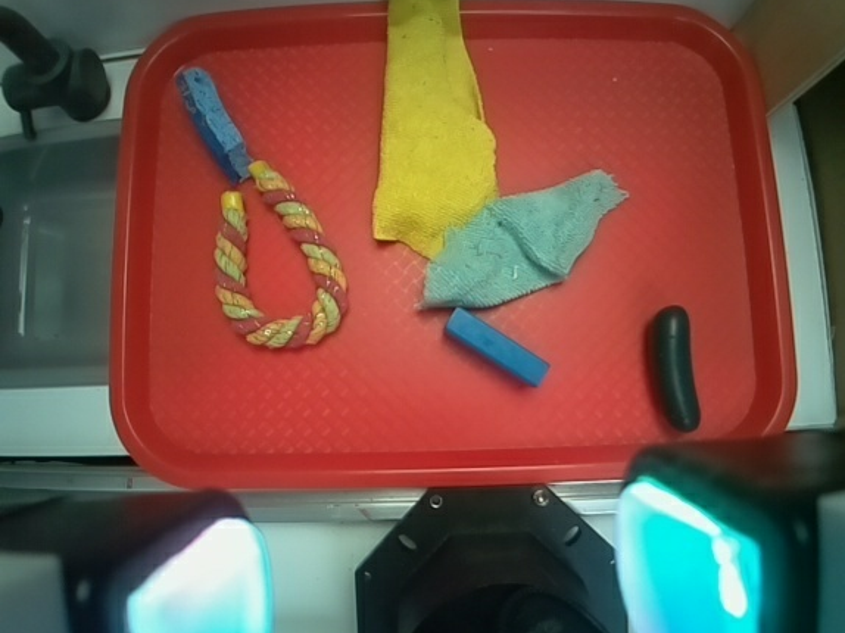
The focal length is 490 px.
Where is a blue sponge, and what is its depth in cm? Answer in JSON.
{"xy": [214, 119], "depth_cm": 27.8}
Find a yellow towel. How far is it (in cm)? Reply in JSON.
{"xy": [427, 133], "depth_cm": 29.1}
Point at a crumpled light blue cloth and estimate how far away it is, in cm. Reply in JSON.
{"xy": [523, 245], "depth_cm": 28.7}
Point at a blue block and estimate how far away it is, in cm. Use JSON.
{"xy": [498, 346], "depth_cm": 27.1}
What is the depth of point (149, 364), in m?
0.291
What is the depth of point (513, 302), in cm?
29.9
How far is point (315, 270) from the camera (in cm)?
29.0
